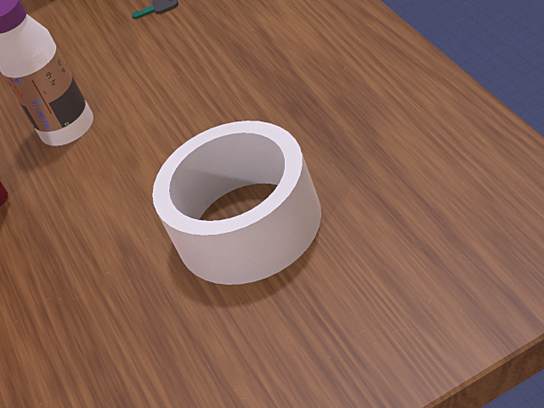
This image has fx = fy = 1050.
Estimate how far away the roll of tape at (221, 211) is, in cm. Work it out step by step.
Actual size: about 9.4 cm
Opposite edges: (170, 237), (307, 168)
Apparent size = sqrt((307 - 170)^2 + (237 - 168)^2) = 153 px
Depth = focal length * actual size / apparent size = 1050 * 9.4 / 153 = 64.5 cm
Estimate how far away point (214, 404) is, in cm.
59.8
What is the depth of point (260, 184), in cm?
71.1
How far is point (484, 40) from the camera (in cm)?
211.1
